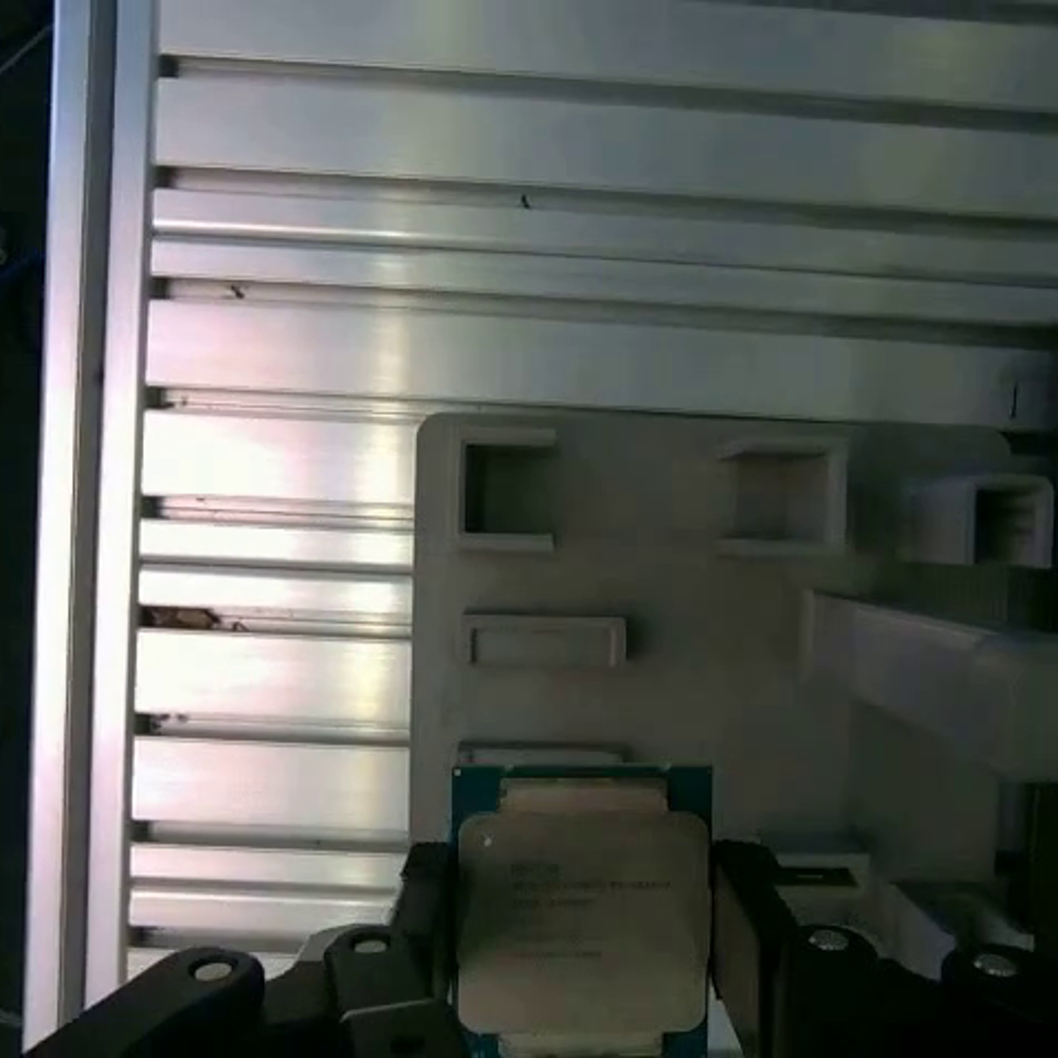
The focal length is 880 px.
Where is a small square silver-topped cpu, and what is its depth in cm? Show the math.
Location: (583, 937)
Edge pixels: (463, 924), (708, 924)
Size in the image = 708 - 463 = 245 px
True size ~ 4.1 cm
Depth = focal length * true size / size in the image = 880 * 4.1 / 245 = 14.7 cm
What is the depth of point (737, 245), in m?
0.318
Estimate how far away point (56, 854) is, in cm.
31.5
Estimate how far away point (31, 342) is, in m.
1.091
